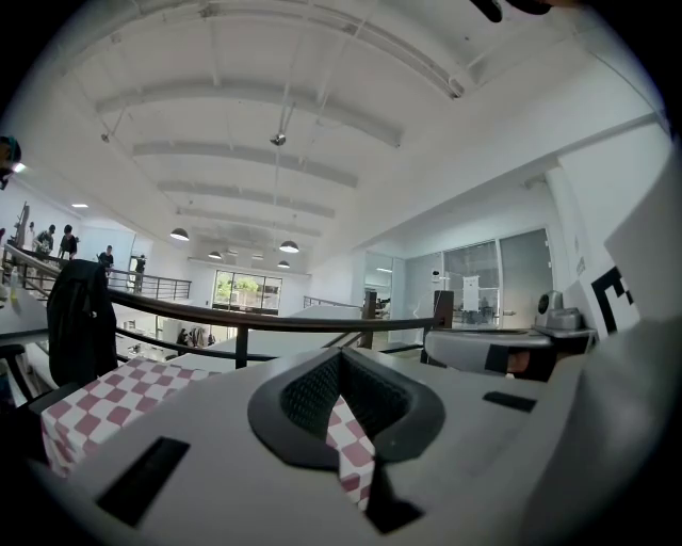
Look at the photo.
When the spot at pixel (375,221) and the spot at pixel (423,134) are compared by camera distance, the farther is the spot at pixel (375,221).
